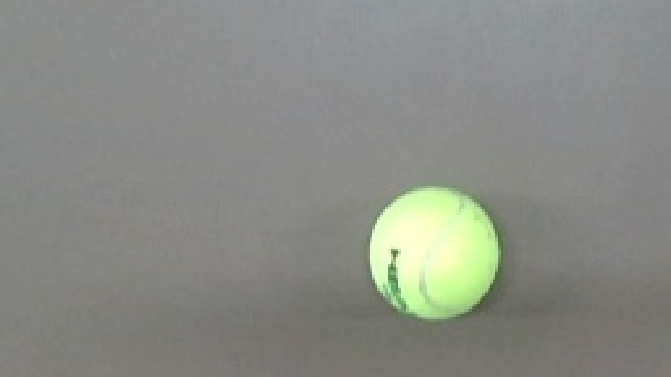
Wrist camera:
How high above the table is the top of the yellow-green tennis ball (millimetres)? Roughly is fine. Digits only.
56
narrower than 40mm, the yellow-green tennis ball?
nope
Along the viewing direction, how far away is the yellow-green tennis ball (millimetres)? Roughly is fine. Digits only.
493
